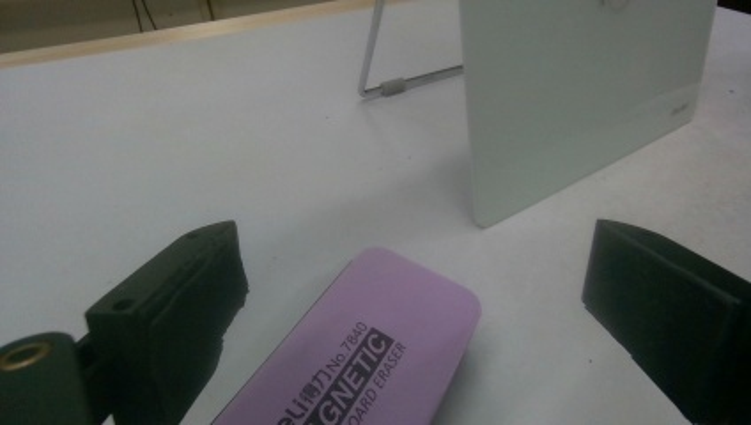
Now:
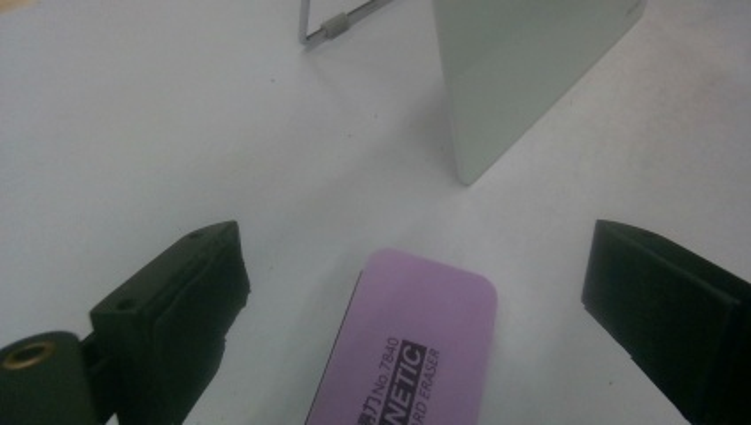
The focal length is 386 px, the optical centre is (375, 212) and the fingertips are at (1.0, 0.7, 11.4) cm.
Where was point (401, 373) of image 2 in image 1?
[360, 357]
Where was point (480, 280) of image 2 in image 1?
[464, 291]
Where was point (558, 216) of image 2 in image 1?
[573, 273]
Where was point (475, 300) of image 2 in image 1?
[454, 304]
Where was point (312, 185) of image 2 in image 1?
[334, 201]
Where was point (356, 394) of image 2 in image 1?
[310, 364]
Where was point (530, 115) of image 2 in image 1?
[558, 179]
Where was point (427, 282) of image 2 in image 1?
[412, 283]
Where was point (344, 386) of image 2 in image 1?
[301, 356]
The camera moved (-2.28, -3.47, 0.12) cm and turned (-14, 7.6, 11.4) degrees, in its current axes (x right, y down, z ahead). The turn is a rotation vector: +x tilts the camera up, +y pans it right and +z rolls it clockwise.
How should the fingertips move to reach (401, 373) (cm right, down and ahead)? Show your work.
Match in image 1: (360, 357)
Lens distortion: small
Without the rotation = (360, 357) rotated by (14, -7.6, -11.4) degrees = (329, 263)
Shift in y = 263 - 373 = -110 px
Pixels from centre = 263 - 212 = 51 px
Depth = (focal length * move down - pixels from centre * move ahead) / shift = (386 * (-3.47) - 51 * 0.12) / (-110) = (-1339.42 - 6.12) / (-110) = -1345.54 / (-110) = 12.2 cm
Right of the camera = (x - centre x) * depth / focal length = (401 - 375) * 12.2 / 386 = 0.8 cm
Down from the camera = (y - centre y) * depth / focal length = (373 - 212) * 12.2 / 386 = 5.1 cm
Offset = (right, down, depth) - fingertips = (0.8, 5.1, 12.2) - (1.0, 0.7, 11.4) = (-0.2, 4.4, 0.8) cm
Would the fingertips close on that exact spot? no
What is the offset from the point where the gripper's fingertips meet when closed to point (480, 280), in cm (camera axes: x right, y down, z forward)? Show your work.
Match in image 1: (464, 291)
Lens distortion: small
Without the rotation = (464, 291) rotated by (14, -7.6, -11.4) degrees = (415, 182)
Shift in y = 182 - 280 = -98 px
Pixels from centre = 182 - 212 = -30 px
Depth = (focal length * move down - pixels from centre * move ahead) / shift = (386 * (-3.47) - (-30) * 0.12) / (-98) = (-1339.42 - (-3.6)) / (-98) = -1335.82 / (-98) = 13.6 cm
Right of the camera = (x - centre x) * depth / focal length = (480 - 375) * 13.6 / 386 = 3.7 cm
Down from the camera = (y - centre y) * depth / focal length = (280 - 212) * 13.6 / 386 = 2.4 cm
Offset = (right, down, depth) - fingertips = (3.7, 2.4, 13.6) - (1.0, 0.7, 11.4) = (2.7, 1.7, 2.2) cm
Would the fingertips close on that exact spot? no
